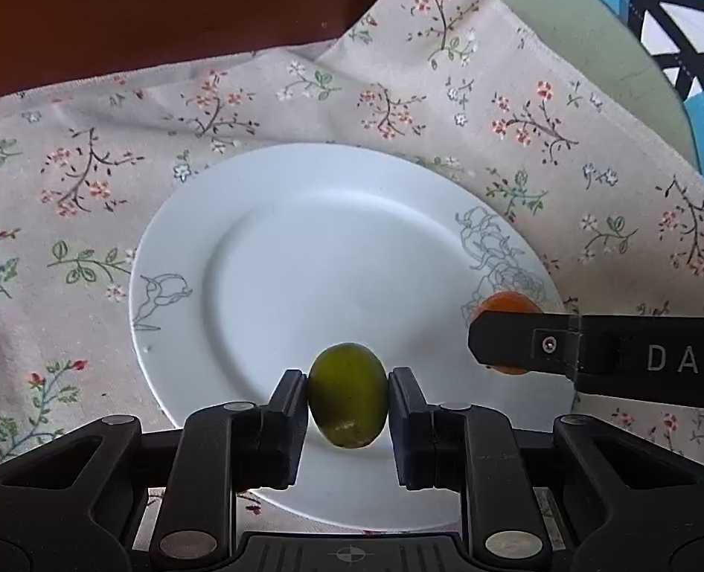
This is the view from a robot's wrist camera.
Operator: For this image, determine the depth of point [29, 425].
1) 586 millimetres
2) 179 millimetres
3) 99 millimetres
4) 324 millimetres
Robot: 2) 179 millimetres
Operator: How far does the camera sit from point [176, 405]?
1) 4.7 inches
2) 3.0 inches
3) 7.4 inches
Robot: 3) 7.4 inches
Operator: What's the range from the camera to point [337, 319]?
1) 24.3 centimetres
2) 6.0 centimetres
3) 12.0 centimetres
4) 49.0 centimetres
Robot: 1) 24.3 centimetres
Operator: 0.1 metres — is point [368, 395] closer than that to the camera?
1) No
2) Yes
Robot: 1) No
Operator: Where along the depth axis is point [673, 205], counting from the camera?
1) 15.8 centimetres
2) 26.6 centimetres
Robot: 2) 26.6 centimetres
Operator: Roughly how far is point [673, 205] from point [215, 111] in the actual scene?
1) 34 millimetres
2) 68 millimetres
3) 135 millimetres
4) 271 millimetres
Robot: 4) 271 millimetres
